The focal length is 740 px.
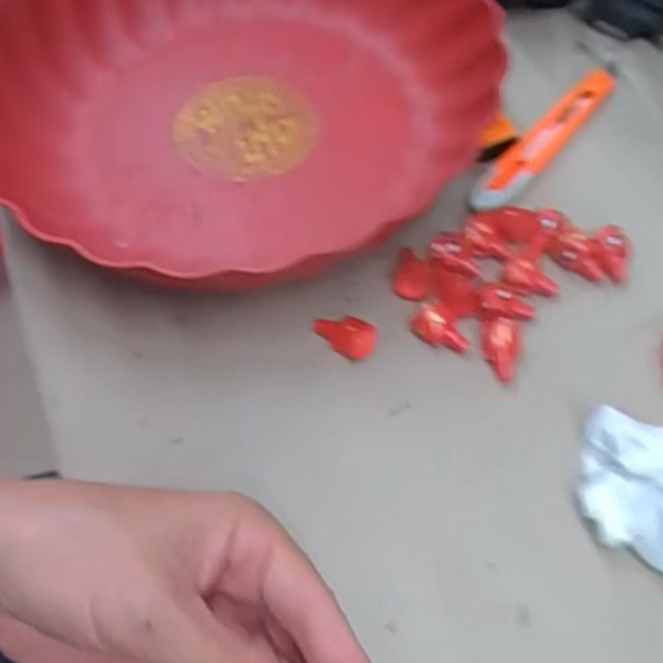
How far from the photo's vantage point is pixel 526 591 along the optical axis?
0.27m

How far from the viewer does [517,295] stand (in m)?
0.33

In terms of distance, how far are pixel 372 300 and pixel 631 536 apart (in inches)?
5.62

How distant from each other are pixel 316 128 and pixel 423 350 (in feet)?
0.45

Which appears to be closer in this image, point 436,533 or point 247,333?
point 436,533

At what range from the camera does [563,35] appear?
419 millimetres

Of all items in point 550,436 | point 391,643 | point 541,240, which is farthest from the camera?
point 541,240

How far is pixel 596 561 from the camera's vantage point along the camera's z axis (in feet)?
0.89

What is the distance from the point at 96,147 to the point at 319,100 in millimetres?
118

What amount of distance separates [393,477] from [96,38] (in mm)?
284

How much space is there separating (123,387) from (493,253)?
175 mm

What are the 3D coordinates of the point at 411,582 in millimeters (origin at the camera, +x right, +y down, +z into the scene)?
(29, 92, 268)

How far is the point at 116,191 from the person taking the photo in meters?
0.36

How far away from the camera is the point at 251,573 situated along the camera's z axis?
0.23m

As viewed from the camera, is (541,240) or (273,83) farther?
(273,83)

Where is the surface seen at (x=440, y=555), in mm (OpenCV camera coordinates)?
(41, 84, 274)

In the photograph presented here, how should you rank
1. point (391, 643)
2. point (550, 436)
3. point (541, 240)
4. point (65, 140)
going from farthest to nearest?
point (65, 140) → point (541, 240) → point (550, 436) → point (391, 643)

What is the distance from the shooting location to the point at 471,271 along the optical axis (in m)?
0.33

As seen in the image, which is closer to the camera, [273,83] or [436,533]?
[436,533]

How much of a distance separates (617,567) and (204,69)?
32.2cm

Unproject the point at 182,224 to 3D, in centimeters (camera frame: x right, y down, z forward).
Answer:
(-7.0, -5.0, 35.0)

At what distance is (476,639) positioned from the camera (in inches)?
10.21

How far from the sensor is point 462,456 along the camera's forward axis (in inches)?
11.67
